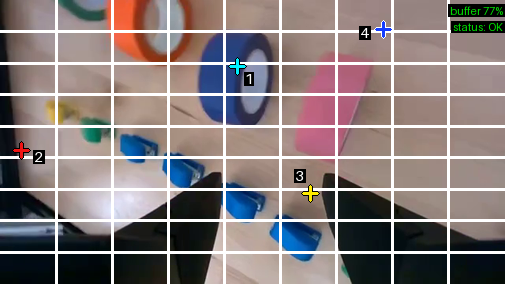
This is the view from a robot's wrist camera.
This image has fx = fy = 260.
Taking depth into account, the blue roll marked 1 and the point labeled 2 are 42 cm apart.
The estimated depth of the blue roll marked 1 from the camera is 14 cm.
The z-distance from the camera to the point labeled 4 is 16 cm.
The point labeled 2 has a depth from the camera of 38 cm.
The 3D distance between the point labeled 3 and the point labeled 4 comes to 12 cm.
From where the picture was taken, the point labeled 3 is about 20 cm away.
